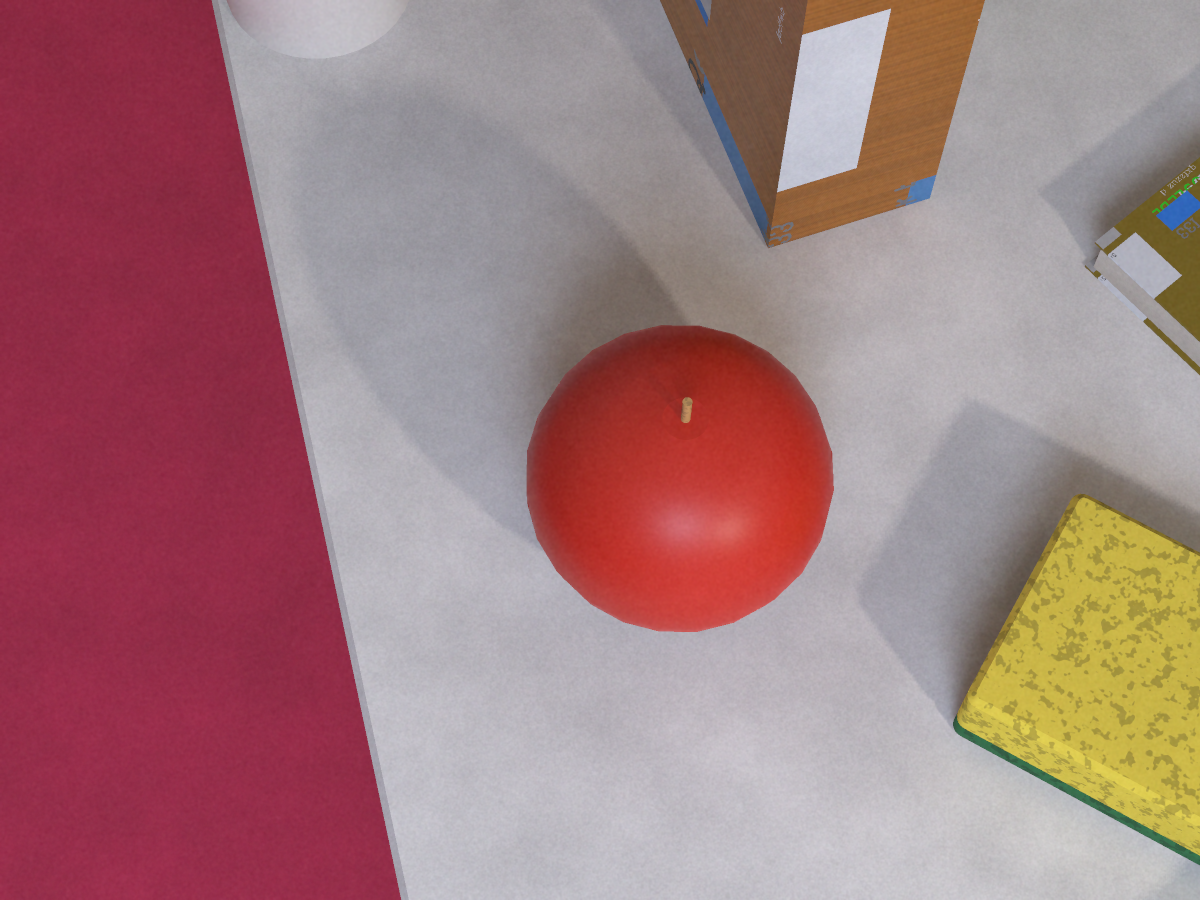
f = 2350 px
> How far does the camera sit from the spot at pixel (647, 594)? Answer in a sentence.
That's 0.611 metres.
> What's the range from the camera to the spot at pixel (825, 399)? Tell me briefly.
Depth: 0.691 metres.
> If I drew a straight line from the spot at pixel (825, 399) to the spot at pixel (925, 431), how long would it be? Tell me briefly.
Roughly 0.031 metres in a straight line.
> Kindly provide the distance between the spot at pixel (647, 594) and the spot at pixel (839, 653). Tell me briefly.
Straight line: 0.075 metres.
